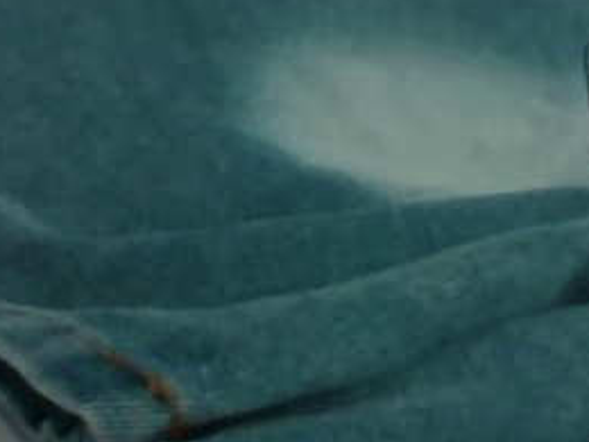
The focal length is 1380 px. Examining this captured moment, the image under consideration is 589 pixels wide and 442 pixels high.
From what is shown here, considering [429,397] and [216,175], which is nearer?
[429,397]

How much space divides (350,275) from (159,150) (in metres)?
0.06

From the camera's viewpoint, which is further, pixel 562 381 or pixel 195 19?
pixel 195 19

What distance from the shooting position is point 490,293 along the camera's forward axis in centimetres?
27.0

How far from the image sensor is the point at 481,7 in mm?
444

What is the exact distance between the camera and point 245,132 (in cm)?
34.3

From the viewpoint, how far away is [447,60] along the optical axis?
41.9 cm

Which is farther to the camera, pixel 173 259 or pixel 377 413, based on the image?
pixel 173 259

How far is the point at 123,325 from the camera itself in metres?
0.22

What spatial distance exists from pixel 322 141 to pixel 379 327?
12.0 cm

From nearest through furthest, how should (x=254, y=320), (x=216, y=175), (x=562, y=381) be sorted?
(x=254, y=320) < (x=562, y=381) < (x=216, y=175)

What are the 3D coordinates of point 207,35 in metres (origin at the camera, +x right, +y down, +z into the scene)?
(-0.023, -0.049, 0.367)

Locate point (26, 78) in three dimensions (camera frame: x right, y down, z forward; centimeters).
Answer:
(-6.1, -3.2, 31.8)

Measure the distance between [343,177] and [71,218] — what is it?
0.08 m

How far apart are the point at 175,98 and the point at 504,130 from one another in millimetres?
112

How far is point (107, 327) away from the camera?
0.22 m

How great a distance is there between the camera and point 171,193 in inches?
12.30

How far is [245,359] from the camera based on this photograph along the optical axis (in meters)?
0.22

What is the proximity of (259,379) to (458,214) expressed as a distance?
109 millimetres

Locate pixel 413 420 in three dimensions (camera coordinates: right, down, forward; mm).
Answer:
(21, 35, 240)

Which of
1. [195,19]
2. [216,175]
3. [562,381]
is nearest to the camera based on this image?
[562,381]

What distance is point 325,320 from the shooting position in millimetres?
238

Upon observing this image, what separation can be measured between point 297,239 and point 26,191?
5.8 cm
